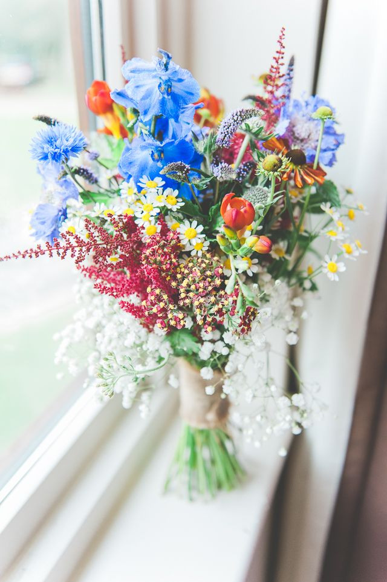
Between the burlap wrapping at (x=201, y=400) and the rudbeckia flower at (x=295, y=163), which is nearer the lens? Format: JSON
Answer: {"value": "rudbeckia flower"}
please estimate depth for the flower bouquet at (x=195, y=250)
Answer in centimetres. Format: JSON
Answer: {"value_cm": 50.0}
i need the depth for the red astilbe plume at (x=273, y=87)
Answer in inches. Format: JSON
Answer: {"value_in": 21.3}
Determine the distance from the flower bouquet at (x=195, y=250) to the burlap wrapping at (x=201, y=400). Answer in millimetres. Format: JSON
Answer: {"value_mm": 174}
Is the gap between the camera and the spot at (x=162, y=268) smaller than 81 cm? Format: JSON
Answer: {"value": true}
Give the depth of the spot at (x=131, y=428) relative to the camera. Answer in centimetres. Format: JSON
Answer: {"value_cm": 71.6}
